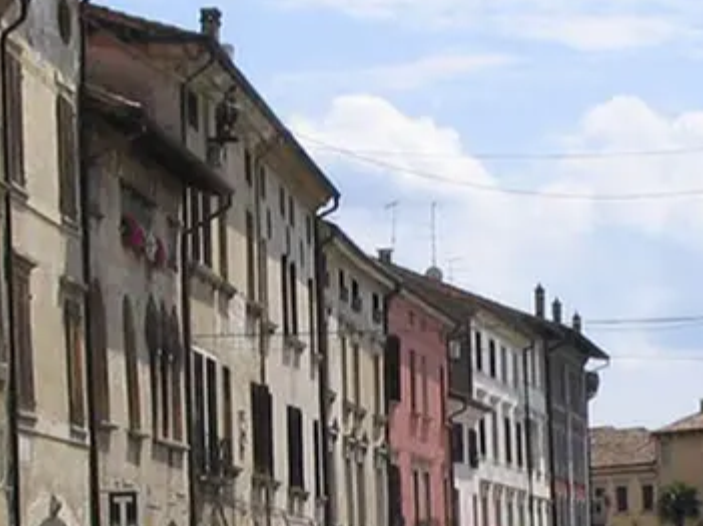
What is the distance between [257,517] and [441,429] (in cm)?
2964

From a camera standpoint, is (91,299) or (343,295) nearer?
(91,299)

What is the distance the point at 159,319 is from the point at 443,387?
3790cm

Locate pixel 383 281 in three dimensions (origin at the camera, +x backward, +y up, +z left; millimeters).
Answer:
(-65781, -450, -798)

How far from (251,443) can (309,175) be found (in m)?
9.08

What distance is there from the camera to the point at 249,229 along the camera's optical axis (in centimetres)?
4913

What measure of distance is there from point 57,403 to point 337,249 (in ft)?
86.0

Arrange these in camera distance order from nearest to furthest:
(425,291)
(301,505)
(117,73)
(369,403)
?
(117,73)
(301,505)
(369,403)
(425,291)

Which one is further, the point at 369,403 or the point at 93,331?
the point at 369,403

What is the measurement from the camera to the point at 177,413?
41254mm

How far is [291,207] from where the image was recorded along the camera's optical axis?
178 feet

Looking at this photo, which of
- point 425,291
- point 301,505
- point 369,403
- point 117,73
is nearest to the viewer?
point 117,73

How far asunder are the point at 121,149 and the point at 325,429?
1932 cm

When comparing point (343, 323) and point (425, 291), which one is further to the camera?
point (425, 291)

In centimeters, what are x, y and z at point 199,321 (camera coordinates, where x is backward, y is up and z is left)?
(-4352, -97, 253)

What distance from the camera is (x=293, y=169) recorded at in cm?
5357

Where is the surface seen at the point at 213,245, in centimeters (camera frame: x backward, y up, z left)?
(-4554, 31, 240)

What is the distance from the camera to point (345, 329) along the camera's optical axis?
6054 cm

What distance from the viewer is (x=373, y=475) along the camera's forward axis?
63.4m

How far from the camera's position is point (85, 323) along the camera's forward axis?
35.7 m

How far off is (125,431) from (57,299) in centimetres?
391

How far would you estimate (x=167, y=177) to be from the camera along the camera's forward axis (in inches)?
1630

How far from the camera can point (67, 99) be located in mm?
35284
